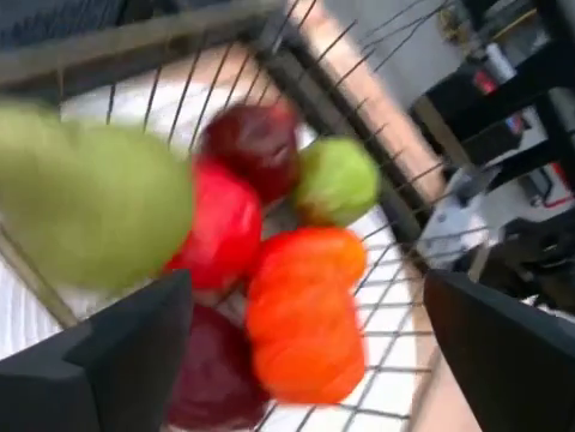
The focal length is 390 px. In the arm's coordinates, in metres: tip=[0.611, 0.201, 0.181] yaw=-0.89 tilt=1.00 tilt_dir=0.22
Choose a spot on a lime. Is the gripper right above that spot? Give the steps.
Lime: pixel (339, 180)
Where the gripper would land: (131, 364)
Gap right in the picture ≈ 0.107 m
Gap up in the picture ≈ 0.127 m
Picture right, in the arm's axes = (cos(yaw), sin(yaw)) = (cos(-0.89), sin(-0.89)) = (0.629, -0.777)
Picture up, in the arm's axes = (-sin(yaw), cos(yaw)) = (0.777, 0.629)
Move = gap right × picture right + gap up × picture up = 0.107 × (0.629, -0.777) + 0.127 × (0.777, 0.629) = (0.166, -0.003) m
Goal = tip + move = (0.611, 0.201) + (0.166, -0.003) = (0.777, 0.198) m
Length of the move = √(0.166² + (-0.003)²) = 0.166 m
Lined up (within 0.02 m)? 0.166 ≥ 0.02, so no
